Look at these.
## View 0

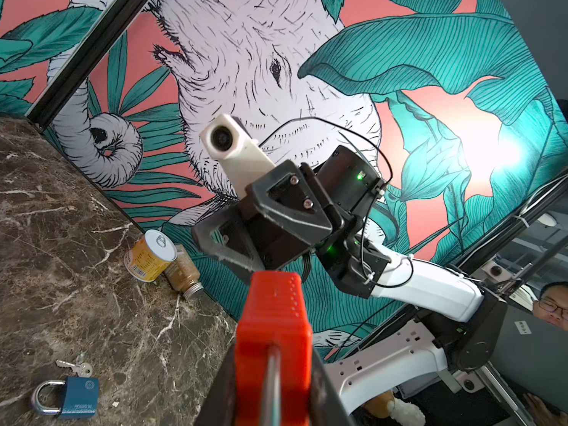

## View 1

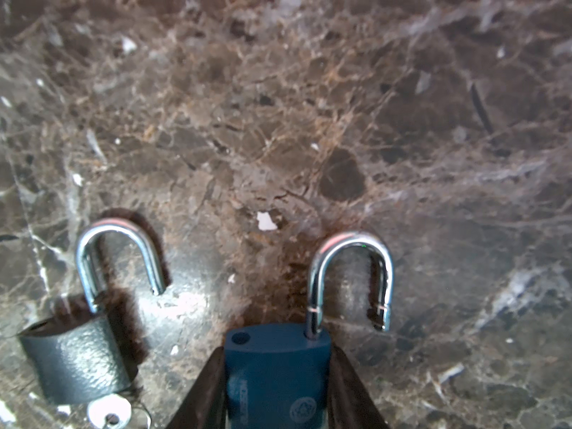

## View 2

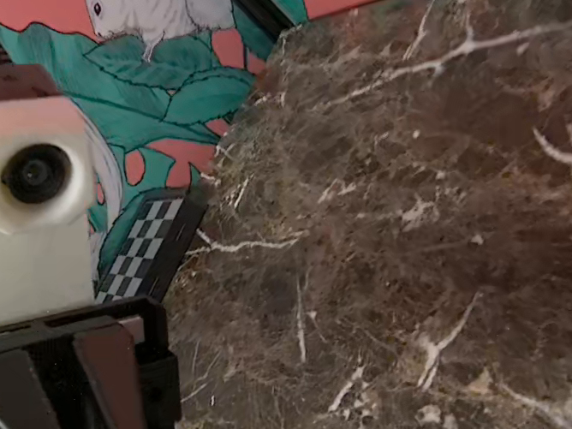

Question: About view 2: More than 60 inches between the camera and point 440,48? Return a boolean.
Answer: False

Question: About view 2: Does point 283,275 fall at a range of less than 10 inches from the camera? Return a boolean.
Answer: False

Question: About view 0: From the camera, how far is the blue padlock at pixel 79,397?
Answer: 10.7 inches.

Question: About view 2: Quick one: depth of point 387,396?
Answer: 16.3 inches.

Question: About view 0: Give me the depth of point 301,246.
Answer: 8.3 inches.

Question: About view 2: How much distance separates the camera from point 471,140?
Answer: 19.7 inches.

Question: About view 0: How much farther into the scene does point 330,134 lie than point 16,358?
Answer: 15.4 inches.

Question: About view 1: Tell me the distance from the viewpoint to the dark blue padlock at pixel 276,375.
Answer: 3.0 inches.

